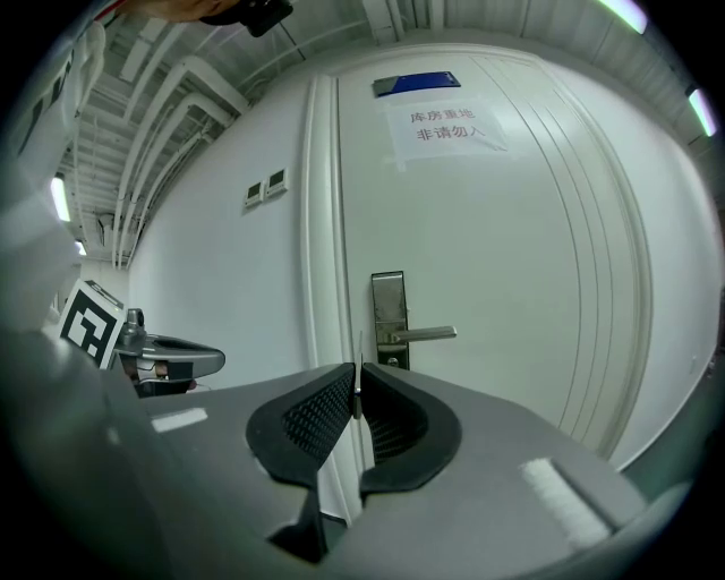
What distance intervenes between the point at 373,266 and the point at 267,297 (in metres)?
0.325

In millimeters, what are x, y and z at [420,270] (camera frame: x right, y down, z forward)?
(120, -33, 341)

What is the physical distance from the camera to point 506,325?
286 mm

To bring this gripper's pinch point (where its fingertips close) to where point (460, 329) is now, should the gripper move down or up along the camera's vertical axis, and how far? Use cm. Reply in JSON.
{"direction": "down", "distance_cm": 3.4}

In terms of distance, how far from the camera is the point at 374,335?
36.7cm

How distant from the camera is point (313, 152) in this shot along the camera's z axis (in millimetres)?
413

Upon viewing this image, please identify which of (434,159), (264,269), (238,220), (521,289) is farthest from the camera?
(238,220)

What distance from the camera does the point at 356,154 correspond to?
38.9 centimetres

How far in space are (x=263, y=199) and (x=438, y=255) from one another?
558 mm

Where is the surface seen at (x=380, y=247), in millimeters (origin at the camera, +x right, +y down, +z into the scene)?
(38, -85, 367)

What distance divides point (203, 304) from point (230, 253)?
0.304m

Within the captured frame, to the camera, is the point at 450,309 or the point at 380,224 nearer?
the point at 450,309

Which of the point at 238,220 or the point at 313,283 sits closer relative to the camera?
the point at 313,283

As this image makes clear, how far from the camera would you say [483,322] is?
302 mm

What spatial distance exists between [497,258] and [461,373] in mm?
250

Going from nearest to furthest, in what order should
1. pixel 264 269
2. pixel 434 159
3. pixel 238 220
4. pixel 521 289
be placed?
pixel 521 289 < pixel 434 159 < pixel 264 269 < pixel 238 220

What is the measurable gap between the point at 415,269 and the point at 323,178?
33.5 centimetres

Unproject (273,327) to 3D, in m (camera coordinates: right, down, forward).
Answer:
(-0.259, 0.121, 0.457)

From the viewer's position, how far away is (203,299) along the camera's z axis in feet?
1.946

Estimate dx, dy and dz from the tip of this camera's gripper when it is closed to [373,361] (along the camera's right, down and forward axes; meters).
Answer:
(0.031, 0.118, 0.260)

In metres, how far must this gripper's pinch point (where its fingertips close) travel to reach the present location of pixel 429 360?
0.288

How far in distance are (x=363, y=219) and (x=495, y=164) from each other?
34.8 cm

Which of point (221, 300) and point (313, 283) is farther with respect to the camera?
point (221, 300)

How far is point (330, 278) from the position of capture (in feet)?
1.293

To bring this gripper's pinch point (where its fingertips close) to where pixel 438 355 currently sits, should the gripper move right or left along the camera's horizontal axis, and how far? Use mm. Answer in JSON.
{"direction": "right", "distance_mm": 167}

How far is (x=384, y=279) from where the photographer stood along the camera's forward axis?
35.6cm

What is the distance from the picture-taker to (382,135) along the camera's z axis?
1.208 ft
